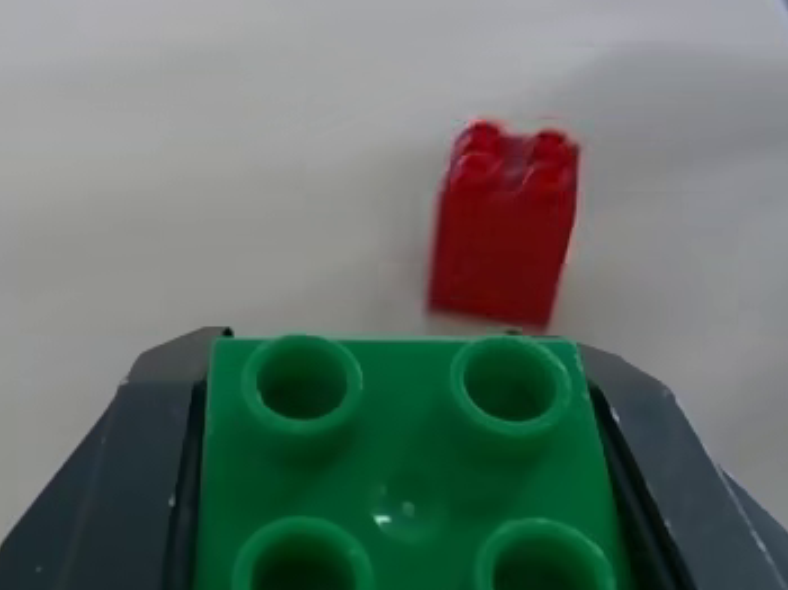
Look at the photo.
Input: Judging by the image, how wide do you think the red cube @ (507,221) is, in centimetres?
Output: about 3.3 centimetres
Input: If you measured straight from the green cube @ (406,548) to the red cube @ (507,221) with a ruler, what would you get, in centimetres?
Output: about 15.7 centimetres
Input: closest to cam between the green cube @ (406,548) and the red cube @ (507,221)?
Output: the green cube
